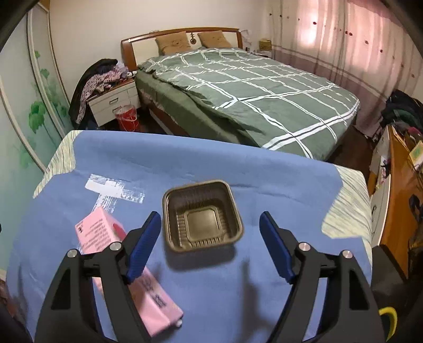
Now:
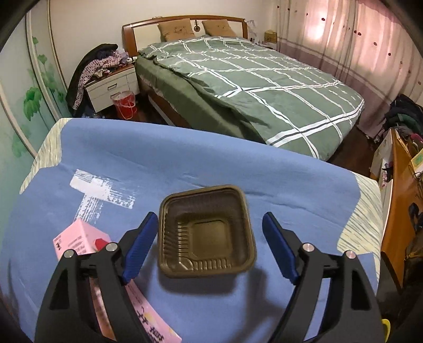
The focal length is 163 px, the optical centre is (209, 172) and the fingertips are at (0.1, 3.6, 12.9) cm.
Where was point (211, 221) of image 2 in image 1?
[204, 210]
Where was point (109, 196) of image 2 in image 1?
[122, 194]
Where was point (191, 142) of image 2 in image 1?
[189, 148]
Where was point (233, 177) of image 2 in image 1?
[225, 174]
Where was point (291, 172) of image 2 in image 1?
[275, 168]
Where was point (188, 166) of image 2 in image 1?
[188, 167]
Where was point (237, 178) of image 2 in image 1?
[228, 174]
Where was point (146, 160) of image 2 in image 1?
[153, 164]
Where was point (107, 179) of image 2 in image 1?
[120, 180]
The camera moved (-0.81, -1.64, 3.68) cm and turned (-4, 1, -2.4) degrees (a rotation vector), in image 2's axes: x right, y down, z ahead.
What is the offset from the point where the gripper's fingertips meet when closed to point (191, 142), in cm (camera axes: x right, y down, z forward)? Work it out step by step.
In image 1: (189, 148)
Lens distortion: small
Corrected for the turn = (189, 148) rotated by (4, -1, 2.4) degrees = (187, 135)
Shift in y = 135 − 142 = -7 px, too small to triangulate
Depth ≈ 17.8 cm
Right of the camera = (x − centre x) × depth / focal length = (191 − 209) × 17.8 / 163 = -2.0 cm
Down from the camera = (y − centre y) × depth / focal length = (142 − 172) × 17.8 / 163 = -3.3 cm
From the fingertips = (right, down, depth) − fingertips = (-2.0, -3.3, 17.8) − (0.1, 3.6, 12.9) = (-2.1, -6.9, 4.9) cm
If I closed now, would that point be between the fingertips? no
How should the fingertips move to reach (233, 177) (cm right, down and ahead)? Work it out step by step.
In image 1: (225, 174)
Lens distortion: small
Corrected for the turn = (225, 174) rotated by (4, -1, 2.4) degrees = (222, 163)
Shift in y = 163 − 177 = -14 px
Pixels from centre = 163 − 172 = -9 px
Depth = (focal length × move down − pixels from centre × move ahead) / shift = (163 × (-1.64) − (-9) × 3.68) / (-14) = (-267.32 − (-33.12)) / (-14) = -234.2 / (-14) = 16.7 cm
Right of the camera = (x − centre x) × depth / focal length = (233 − 209) × 16.7 / 163 = 2.5 cm
Down from the camera = (y − centre y) × depth / focal length = (177 − 172) × 16.7 / 163 = 0.5 cm
From the fingertips = (right, down, depth) − fingertips = (2.5, 0.5, 16.7) − (0.1, 3.6, 12.9) = (2.4, -3.1, 3.8) cm
If I closed now, would that point be between the fingertips? no
